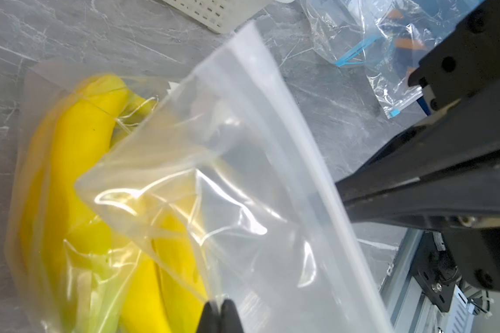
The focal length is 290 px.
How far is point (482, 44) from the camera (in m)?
0.109
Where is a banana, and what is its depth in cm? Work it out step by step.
Position in the image: (147, 332)
Endpoints: (119, 320), (165, 310)
Size in the image = √((165 − 119)² + (320 − 310)²) = 47 px
True size ≈ 2.4 cm
Depth = focal length × true size / size in the image = 290 × 2.4 / 47 = 14.8 cm
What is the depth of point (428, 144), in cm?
9.4
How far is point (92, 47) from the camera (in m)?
0.296
